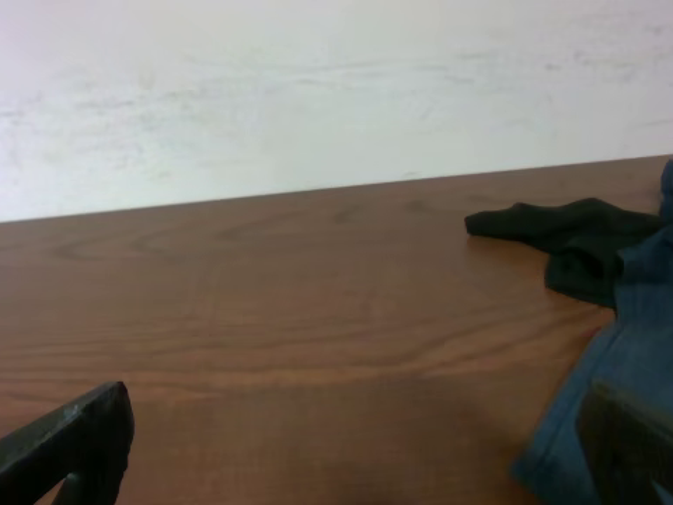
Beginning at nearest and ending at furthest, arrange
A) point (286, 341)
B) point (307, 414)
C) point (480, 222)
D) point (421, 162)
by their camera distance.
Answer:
1. point (307, 414)
2. point (286, 341)
3. point (480, 222)
4. point (421, 162)

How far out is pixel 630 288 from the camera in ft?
1.120

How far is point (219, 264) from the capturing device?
18.73 inches

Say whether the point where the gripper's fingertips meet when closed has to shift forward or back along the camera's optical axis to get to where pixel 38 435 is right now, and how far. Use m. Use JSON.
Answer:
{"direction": "back", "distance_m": 0.024}

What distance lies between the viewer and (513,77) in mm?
533

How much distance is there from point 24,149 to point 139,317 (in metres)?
0.326

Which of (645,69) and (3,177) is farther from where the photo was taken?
(3,177)

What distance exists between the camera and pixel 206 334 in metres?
0.383

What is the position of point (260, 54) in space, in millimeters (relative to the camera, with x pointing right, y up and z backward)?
(-86, 225, -516)

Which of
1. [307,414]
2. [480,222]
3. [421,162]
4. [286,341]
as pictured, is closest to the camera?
[307,414]

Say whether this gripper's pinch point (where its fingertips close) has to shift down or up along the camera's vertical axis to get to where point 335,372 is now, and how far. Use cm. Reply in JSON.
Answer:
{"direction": "down", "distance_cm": 5.3}

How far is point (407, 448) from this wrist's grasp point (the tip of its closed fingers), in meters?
0.200

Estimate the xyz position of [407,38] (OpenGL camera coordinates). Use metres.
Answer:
(0.080, 0.242, -0.509)

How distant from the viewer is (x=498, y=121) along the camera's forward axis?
0.561m

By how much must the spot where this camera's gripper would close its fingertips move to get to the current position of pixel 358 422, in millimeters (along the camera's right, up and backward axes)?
(11, -75, -197)

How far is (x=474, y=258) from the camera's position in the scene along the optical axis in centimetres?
43.4

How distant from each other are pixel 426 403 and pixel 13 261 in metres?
0.498

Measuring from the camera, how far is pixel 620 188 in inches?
20.66

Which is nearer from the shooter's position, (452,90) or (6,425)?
(6,425)

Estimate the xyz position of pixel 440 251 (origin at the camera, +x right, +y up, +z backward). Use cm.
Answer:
(10.5, 0.1, -45.2)

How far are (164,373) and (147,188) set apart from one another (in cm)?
32.9

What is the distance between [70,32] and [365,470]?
0.537 m

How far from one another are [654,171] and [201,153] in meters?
0.568

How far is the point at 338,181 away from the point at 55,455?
0.543 meters

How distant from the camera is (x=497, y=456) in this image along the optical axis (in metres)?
0.260

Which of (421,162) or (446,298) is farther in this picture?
(421,162)

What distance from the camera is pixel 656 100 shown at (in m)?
0.551
